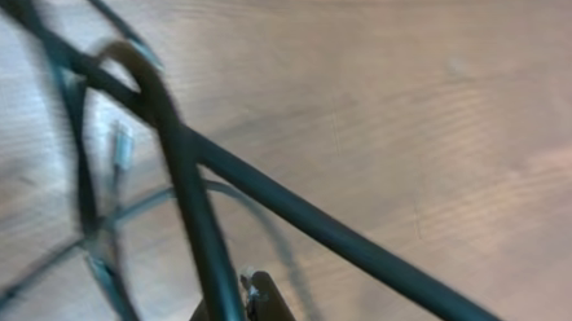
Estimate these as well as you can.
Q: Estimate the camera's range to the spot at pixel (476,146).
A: Approximately 48.0 cm
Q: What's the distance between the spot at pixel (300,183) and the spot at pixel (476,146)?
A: Approximately 23.8 cm
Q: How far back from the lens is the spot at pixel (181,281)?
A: Approximately 29.3 cm
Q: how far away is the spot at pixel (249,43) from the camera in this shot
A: Approximately 33.1 cm
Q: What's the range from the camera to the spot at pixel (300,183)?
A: Approximately 35.1 cm
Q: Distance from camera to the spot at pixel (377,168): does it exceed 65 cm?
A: No
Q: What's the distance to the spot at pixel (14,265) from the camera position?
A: Approximately 23.8 cm
